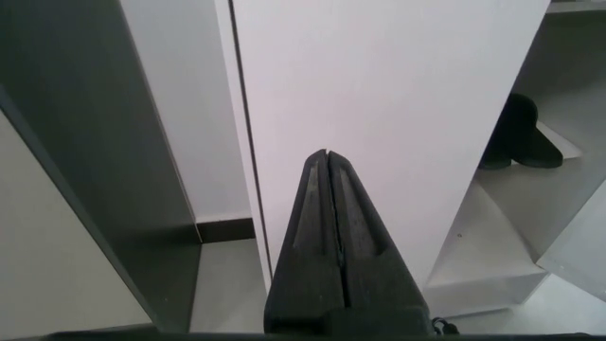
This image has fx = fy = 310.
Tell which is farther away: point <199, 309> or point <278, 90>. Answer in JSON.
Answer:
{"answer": "point <199, 309>"}
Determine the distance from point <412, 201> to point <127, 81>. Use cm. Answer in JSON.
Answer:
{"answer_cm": 41.1}
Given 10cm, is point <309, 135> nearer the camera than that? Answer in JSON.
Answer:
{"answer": false}
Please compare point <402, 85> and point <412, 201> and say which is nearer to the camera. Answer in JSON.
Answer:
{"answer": "point <402, 85>"}
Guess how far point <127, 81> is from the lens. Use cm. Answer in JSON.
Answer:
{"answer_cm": 42.8}
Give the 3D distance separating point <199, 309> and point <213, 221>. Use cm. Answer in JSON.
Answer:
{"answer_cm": 18.9}
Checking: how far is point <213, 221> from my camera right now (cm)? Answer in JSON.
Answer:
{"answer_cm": 71.4}
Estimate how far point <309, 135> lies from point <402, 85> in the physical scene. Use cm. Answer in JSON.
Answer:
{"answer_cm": 9.4}
